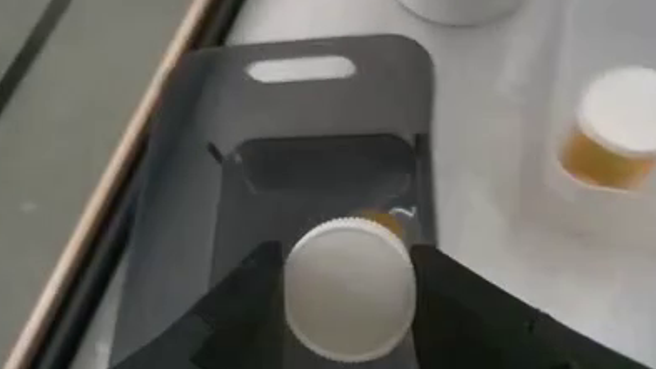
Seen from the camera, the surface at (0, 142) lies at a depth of 60 inches.
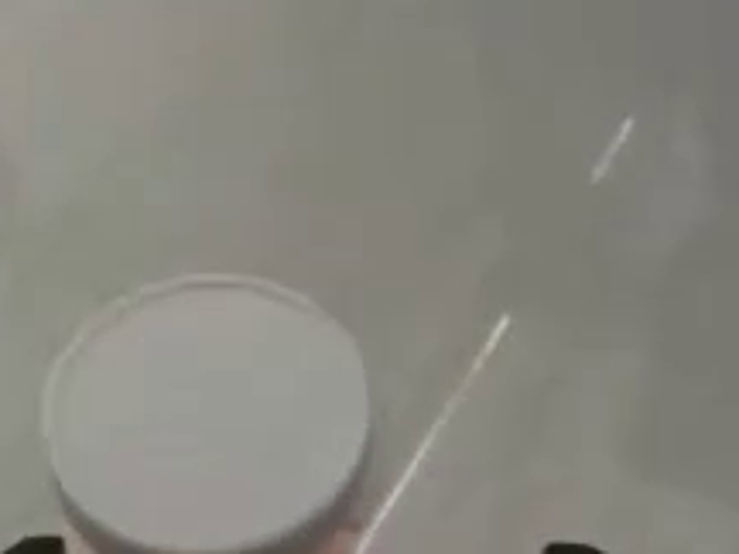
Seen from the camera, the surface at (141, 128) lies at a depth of 8 inches.
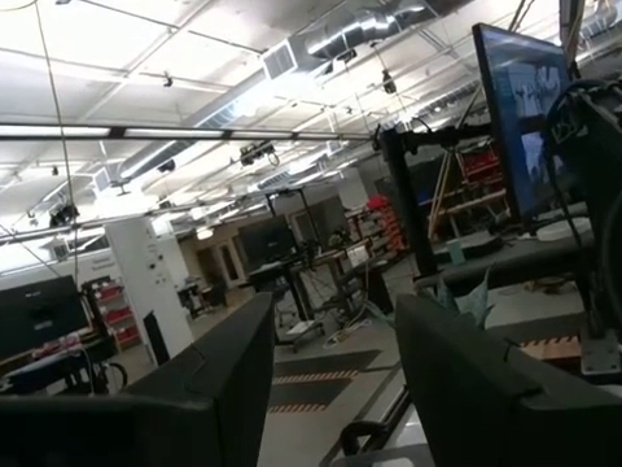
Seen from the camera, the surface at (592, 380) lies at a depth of 24 inches.
